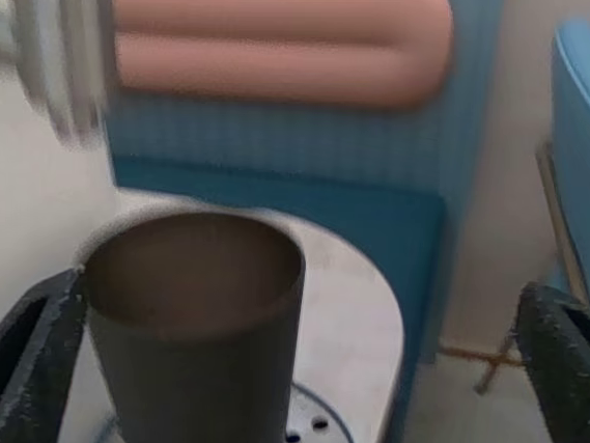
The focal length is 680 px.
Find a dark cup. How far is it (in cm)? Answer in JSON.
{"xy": [194, 276], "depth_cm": 28.0}
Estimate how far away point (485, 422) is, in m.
1.28
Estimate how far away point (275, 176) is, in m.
1.29
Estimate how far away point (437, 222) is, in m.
1.15
